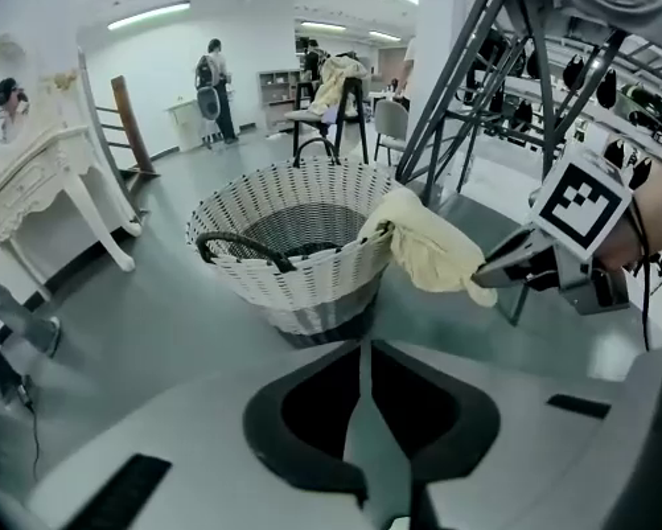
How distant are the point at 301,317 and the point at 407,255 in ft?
0.73

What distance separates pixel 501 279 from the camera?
0.18 metres

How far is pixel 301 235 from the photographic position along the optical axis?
2.133 feet

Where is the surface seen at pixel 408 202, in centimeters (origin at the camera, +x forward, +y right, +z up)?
(28.0, 11.9, 9.5)

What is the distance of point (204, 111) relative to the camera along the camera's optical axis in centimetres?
238.6

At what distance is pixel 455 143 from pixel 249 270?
92.3cm

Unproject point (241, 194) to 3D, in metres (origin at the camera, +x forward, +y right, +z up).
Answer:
(0.482, -0.236, 0.175)

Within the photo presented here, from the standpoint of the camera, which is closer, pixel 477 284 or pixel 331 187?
pixel 477 284

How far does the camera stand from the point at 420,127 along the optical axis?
40.7 centimetres

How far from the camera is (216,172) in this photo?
1666 millimetres

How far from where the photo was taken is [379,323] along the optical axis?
59.0 cm

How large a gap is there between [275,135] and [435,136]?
9.086 ft

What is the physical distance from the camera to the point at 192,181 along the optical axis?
1.59 meters

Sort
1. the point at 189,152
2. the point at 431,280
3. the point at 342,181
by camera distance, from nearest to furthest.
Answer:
the point at 431,280
the point at 342,181
the point at 189,152

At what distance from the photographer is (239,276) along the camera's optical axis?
276 millimetres

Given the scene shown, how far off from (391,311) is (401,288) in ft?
0.32

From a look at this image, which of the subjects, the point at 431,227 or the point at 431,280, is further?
the point at 431,280

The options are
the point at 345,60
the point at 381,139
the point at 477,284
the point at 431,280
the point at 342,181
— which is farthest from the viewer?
the point at 381,139

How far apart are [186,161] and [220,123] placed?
39.43 inches

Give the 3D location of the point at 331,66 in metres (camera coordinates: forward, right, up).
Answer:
(0.757, -0.042, 1.032)

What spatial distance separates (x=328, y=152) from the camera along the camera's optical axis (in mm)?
1461

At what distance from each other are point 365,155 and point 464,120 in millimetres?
925
